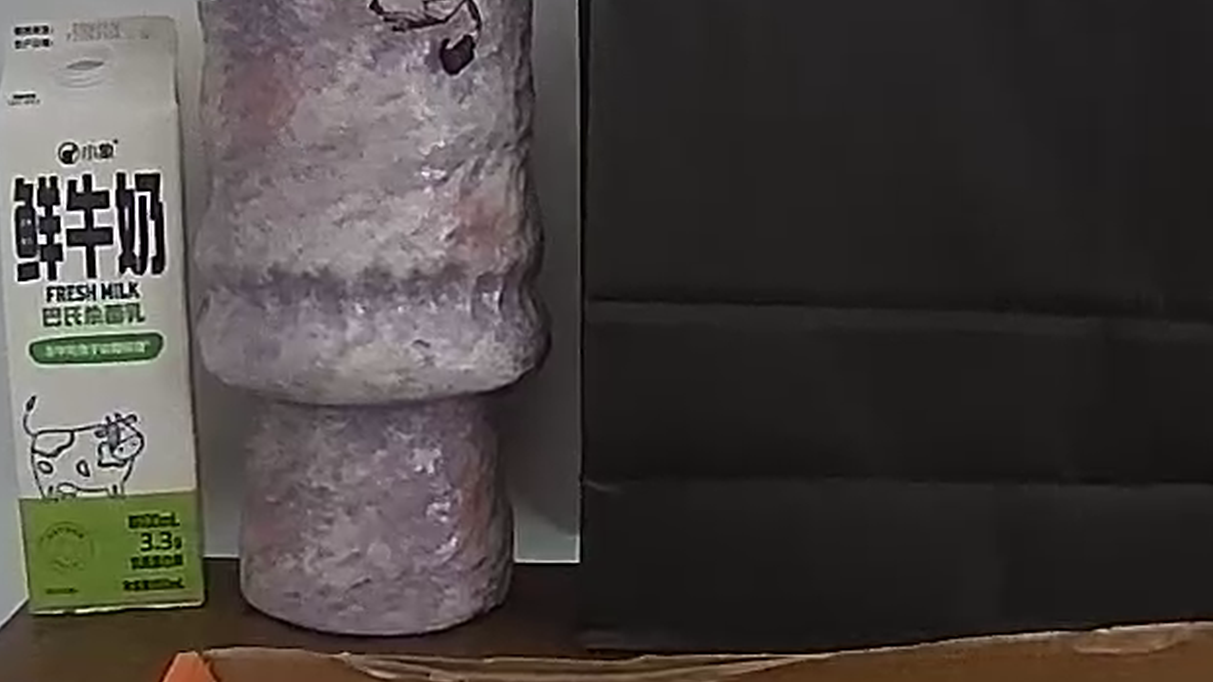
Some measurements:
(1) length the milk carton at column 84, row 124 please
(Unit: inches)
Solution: 9.1 inches
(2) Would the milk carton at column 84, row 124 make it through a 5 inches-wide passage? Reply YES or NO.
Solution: YES
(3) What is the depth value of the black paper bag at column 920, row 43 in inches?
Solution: 19.3 inches
